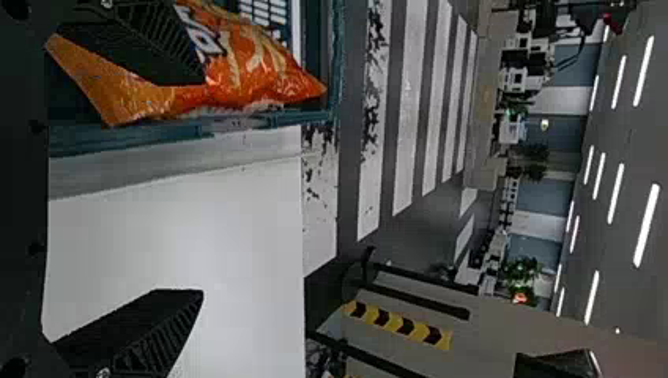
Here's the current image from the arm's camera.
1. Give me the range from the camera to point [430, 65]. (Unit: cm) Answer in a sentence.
The camera sees point [430, 65] at a depth of 364.9 centimeters.
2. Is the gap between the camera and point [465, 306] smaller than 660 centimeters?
Yes
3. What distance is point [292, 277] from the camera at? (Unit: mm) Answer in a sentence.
Relative to the camera, point [292, 277] sits at a depth of 651 millimeters.
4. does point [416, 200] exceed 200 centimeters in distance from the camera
Yes
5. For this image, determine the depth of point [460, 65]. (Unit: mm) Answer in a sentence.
From where the picture was taken, point [460, 65] is about 4891 millimeters away.
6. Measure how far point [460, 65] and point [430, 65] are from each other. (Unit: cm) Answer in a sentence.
As the crow flies, point [460, 65] to point [430, 65] is 153.6 centimeters.
